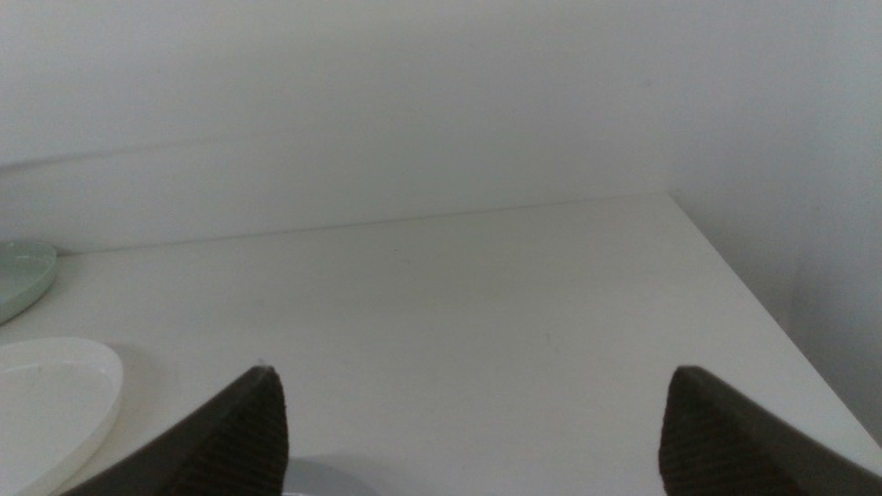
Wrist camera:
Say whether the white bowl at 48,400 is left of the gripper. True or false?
True.
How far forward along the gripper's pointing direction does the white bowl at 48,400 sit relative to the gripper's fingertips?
264 millimetres.
